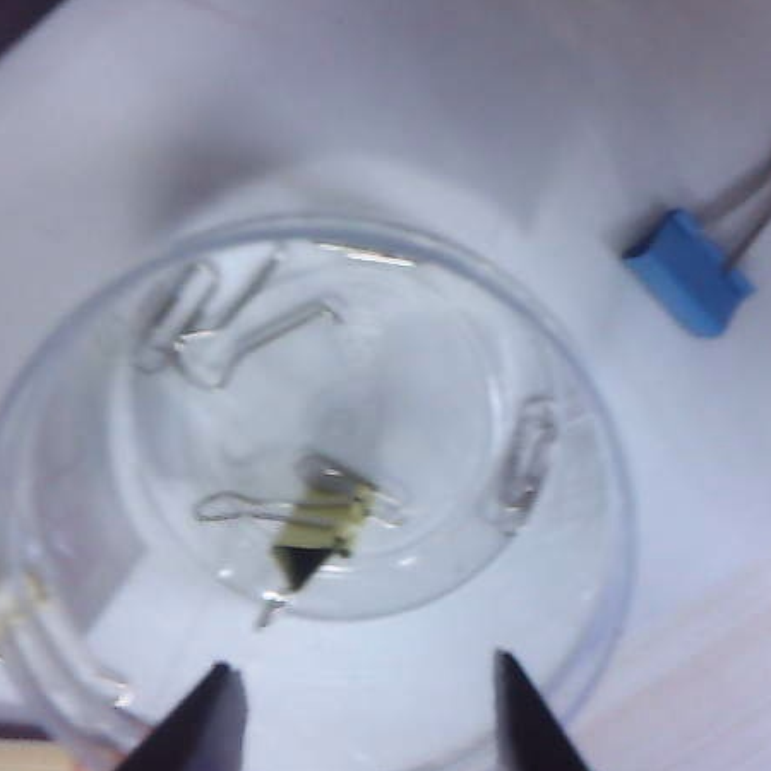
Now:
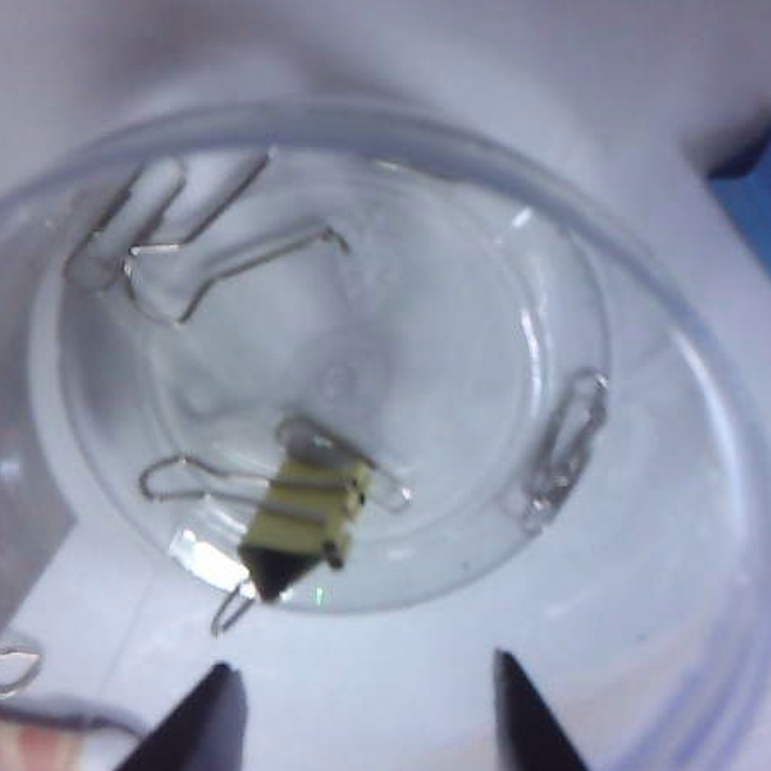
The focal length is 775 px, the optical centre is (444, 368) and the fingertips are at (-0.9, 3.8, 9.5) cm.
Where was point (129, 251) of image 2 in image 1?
[178, 338]
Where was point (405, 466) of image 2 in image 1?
[400, 487]
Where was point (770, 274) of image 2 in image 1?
[677, 324]
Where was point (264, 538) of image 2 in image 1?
[289, 539]
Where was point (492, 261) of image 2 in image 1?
[453, 320]
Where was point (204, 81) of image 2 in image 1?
[228, 210]
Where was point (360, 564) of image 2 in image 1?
[372, 572]
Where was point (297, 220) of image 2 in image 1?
[302, 303]
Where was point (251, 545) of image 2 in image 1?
[279, 545]
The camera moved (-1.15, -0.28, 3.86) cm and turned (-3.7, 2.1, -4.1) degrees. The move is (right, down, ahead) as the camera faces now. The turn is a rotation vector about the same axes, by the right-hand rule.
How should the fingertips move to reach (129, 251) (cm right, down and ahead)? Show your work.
Match in image 1: (178, 338)
Lens distortion: small
Without the rotation = (178, 338) rotated by (3.7, -2.1, 4.1) degrees = (149, 267)
Parallax in x = 149 - 129 = 20 px
Pixels from centre = 149 - 444 = -295 px
Depth = (focal length * move right - pixels from centre * move ahead) / parallax = (775 * (-1.15) - (-295) * 3.86) / 20 = (-891.25 - (-1138.7)) / 20 = 247.45 / 20 = 12.4 cm
Right of the camera = (x - centre x) * depth / focal length = (129 - 444) * 12.4 / 775 = -5.0 cm
Down from the camera = (y - centre y) * depth / focal length = (251 - 368) * 12.4 / 775 = -1.9 cm
From the fingertips = (right, down, depth) - fingertips = (-5.0, -1.9, 12.4) - (-0.9, 3.8, 9.5) = (-4.1, -5.7, 2.9) cm
Would closing now pinch that exact spot? no
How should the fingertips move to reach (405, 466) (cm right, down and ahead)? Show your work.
Match in image 1: (400, 487)
Lens distortion: small
Without the rotation = (400, 487) rotated by (3.7, -2.1, 4.1) degrees = (365, 432)
Parallax in x = 365 - 405 = -40 px
Pixels from centre = 365 - 444 = -79 px
Depth = (focal length * move right - pixels from centre * move ahead) / parallax = (775 * (-1.15) - (-79) * 3.86) / (-40) = (-891.25 - (-304.94)) / (-40) = -586.31 / (-40) = 14.7 cm
Right of the camera = (x - centre x) * depth / focal length = (405 - 444) * 14.7 / 775 = -0.7 cm
Down from the camera = (y - centre y) * depth / focal length = (466 - 368) * 14.7 / 775 = 1.9 cm
From the fingertips = (right, down, depth) - fingertips = (-0.7, 1.9, 14.7) - (-0.9, 3.8, 9.5) = (0.2, -1.9, 5.2) cm
Would closing now pinch that exact spot? no
